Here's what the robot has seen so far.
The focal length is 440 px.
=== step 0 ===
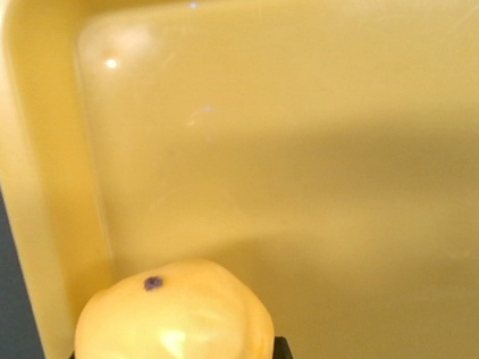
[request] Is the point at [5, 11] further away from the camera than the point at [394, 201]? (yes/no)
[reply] No.
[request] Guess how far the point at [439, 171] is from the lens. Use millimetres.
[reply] 177
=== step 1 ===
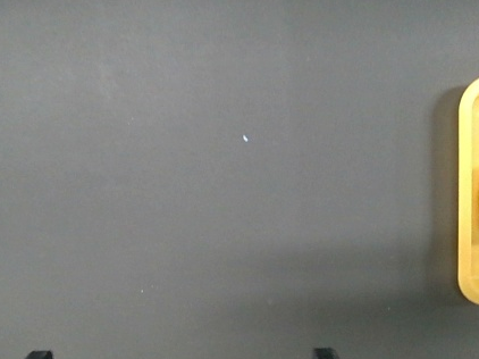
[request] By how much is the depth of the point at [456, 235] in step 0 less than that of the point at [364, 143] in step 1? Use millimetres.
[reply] 351
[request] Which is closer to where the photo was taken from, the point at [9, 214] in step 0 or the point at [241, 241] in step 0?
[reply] point at [9, 214] in step 0
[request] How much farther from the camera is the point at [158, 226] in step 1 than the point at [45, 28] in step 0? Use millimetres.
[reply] 387
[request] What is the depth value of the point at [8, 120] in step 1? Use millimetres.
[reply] 516
